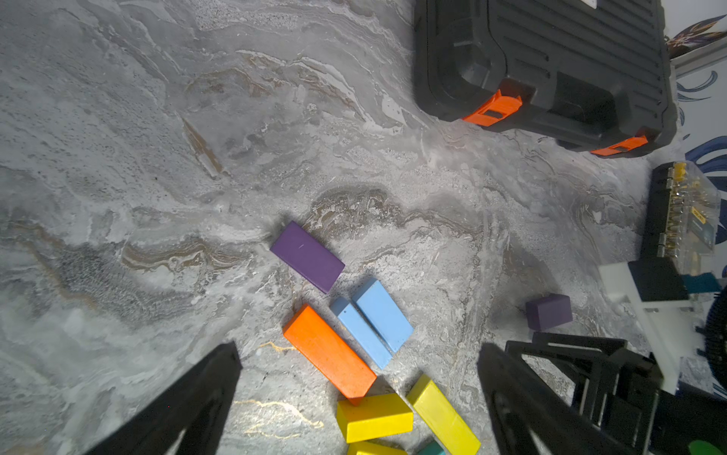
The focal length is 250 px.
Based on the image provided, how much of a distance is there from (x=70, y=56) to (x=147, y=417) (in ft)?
0.828

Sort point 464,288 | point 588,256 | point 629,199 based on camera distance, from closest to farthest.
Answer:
1. point 464,288
2. point 588,256
3. point 629,199

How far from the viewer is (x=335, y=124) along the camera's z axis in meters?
0.251

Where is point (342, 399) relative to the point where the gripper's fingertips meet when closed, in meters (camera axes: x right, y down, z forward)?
(-0.014, 0.102, 0.131)

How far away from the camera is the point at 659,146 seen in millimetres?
339

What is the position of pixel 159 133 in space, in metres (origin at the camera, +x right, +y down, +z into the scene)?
(-0.155, -0.060, 0.199)

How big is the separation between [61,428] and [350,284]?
0.689ft

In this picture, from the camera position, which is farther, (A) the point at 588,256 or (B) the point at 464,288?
(A) the point at 588,256

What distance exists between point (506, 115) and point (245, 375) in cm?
33.3

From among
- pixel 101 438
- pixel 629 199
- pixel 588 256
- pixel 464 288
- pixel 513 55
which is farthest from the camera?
pixel 629 199

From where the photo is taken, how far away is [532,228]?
0.332m

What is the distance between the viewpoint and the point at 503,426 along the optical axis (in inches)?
3.21

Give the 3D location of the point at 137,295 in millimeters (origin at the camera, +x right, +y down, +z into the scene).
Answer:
(-160, 54, 184)

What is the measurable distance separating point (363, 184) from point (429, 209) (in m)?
0.080

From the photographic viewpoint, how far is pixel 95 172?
0.183 meters

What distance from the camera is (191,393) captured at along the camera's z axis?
71 millimetres

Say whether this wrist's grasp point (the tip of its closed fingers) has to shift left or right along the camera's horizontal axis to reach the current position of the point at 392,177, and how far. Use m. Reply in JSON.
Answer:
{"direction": "right", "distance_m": 0.036}

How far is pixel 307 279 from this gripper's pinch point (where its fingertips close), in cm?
12.5

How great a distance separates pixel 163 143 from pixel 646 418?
0.413 m

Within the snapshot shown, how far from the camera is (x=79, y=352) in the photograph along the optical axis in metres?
0.170

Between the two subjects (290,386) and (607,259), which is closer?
(290,386)

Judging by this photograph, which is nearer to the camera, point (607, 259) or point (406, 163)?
point (406, 163)

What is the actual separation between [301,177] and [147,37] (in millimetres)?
157

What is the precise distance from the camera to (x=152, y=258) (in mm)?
189

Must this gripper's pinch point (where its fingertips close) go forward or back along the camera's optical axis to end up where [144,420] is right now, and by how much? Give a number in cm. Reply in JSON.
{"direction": "back", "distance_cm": 3.5}

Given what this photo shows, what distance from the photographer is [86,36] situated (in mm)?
188

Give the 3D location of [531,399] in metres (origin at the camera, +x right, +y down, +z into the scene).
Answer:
(0.047, 0.047, 0.069)
